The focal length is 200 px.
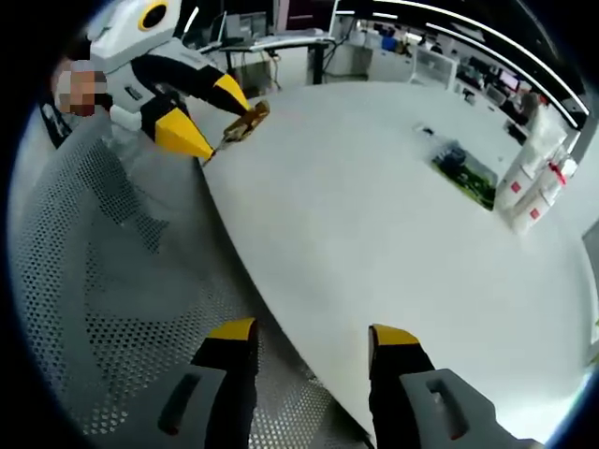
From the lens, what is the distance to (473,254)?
0.162m

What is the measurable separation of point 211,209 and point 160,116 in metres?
0.120

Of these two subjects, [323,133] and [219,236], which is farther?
[323,133]

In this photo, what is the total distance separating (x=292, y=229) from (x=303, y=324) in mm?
80

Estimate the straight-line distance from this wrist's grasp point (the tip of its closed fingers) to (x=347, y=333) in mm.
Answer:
21

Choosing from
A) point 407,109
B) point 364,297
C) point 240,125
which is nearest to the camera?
point 240,125

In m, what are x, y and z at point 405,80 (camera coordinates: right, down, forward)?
(1.103, -1.803, 1.613)

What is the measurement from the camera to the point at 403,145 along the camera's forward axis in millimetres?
255

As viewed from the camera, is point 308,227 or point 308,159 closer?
point 308,227

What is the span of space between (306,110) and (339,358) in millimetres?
355

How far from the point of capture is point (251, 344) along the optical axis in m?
0.078

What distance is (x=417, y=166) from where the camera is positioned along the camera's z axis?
9.06 inches

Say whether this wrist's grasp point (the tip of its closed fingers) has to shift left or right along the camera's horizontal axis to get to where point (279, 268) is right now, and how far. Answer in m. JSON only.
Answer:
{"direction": "left", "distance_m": 0.037}

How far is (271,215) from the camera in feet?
0.590

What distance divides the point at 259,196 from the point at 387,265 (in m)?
0.136

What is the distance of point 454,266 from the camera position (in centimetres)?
15.6

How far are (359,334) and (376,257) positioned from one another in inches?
2.56

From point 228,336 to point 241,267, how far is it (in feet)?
0.268

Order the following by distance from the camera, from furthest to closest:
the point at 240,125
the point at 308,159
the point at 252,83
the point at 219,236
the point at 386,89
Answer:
1. the point at 252,83
2. the point at 386,89
3. the point at 308,159
4. the point at 219,236
5. the point at 240,125

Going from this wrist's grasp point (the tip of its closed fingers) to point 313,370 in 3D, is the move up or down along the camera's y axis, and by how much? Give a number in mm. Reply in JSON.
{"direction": "down", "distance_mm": 39}

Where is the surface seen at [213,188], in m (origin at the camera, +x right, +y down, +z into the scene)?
(-0.109, -0.051, 0.199)

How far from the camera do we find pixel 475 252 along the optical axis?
164mm

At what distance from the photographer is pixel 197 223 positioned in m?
0.178

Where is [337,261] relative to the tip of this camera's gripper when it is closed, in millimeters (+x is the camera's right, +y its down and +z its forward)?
(9, -33, 30)

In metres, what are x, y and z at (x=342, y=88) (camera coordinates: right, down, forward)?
(0.075, -0.360, 0.389)

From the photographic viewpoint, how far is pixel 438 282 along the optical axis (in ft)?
0.485

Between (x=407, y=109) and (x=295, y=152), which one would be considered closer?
(x=295, y=152)
